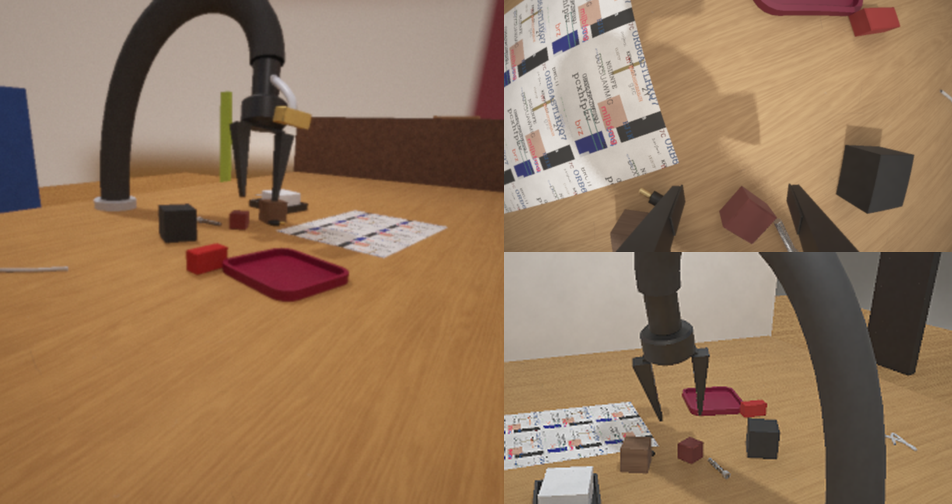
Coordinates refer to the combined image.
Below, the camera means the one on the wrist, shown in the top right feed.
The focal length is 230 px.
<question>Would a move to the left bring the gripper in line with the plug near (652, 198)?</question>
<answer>yes</answer>
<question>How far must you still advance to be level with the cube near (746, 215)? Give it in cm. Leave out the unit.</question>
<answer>2.2</answer>
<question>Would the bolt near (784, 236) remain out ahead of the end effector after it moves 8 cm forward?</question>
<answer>no</answer>
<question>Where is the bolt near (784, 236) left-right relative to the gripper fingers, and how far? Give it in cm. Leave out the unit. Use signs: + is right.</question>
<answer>4.7</answer>
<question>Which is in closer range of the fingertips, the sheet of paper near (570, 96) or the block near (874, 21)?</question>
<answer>sheet of paper</answer>
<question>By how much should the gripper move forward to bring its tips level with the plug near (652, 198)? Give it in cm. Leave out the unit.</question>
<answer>3.1</answer>
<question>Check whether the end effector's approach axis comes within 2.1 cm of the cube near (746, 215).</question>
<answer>no</answer>
